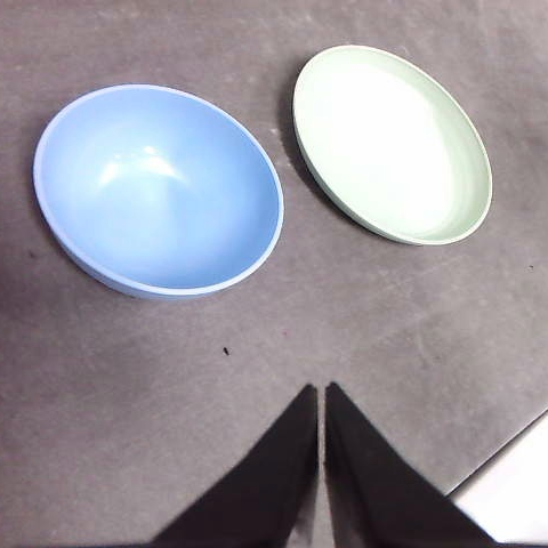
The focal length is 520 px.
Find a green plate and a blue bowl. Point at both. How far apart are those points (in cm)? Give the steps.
Green plate: pixel (388, 143), depth ≈ 47.2 cm
Blue bowl: pixel (158, 191), depth ≈ 33.9 cm
Difference across the image ≈ 18.0 cm
Depth difference = 47.2 - 33.9 = 13.3 cm
Straight-line distance = √(difference across the image² + depth difference²) = √(18.0² + 13.3²) = 22.4 cm
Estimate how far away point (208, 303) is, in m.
0.336
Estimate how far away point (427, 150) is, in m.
0.491
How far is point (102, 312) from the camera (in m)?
0.303
